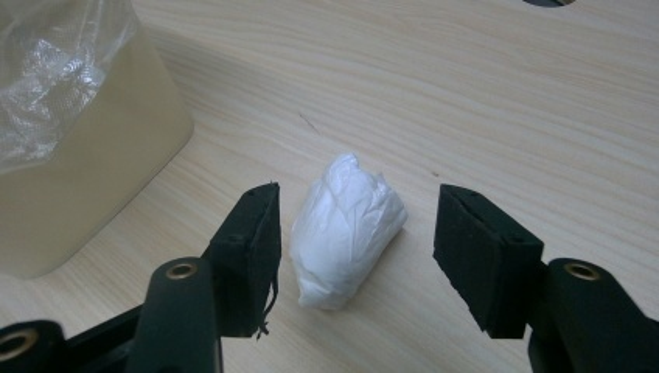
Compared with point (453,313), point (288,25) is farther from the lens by 13.5 cm.
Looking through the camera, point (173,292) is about 6.0 cm away.
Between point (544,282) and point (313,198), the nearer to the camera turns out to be point (544,282).
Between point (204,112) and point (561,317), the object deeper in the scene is point (204,112).
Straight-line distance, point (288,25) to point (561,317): 29.4 cm.
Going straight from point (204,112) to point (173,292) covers 20.7 cm.
